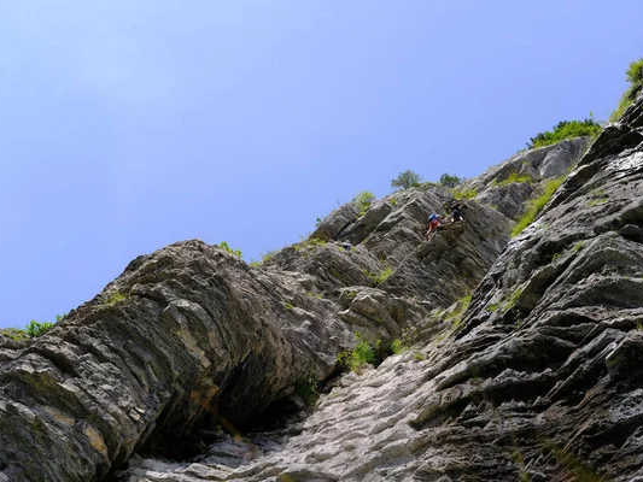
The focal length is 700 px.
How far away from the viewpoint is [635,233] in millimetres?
12779

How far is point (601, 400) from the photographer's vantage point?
9269 millimetres

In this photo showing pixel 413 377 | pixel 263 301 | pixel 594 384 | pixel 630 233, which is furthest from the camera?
pixel 263 301

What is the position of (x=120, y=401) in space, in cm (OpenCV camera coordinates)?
(-402, 322, 1401)

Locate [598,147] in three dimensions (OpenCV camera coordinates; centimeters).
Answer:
(724, -244, 1807)

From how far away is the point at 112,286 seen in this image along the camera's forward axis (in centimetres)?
1796

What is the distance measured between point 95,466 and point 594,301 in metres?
9.44

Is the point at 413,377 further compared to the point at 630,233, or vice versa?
the point at 413,377

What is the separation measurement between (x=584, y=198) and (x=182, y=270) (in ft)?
32.0

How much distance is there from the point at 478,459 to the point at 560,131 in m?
38.9

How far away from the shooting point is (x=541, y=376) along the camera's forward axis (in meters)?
10.7

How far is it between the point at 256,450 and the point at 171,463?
1.98m

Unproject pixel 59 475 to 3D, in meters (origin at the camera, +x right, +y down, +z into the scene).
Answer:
(-4.68, 4.19, 12.56)

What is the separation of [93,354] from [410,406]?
677 cm

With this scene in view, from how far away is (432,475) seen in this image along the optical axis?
33.9ft

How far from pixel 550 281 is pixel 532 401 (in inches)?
135

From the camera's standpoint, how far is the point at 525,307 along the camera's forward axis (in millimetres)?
13322

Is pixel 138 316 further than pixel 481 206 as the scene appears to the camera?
No

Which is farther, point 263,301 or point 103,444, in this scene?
point 263,301

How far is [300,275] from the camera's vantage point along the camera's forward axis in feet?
82.2

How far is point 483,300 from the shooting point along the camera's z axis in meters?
16.2

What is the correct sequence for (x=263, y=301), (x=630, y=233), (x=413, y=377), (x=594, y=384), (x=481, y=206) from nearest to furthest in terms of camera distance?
(x=594, y=384) → (x=630, y=233) → (x=413, y=377) → (x=263, y=301) → (x=481, y=206)

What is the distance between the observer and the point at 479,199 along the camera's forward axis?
3502 cm
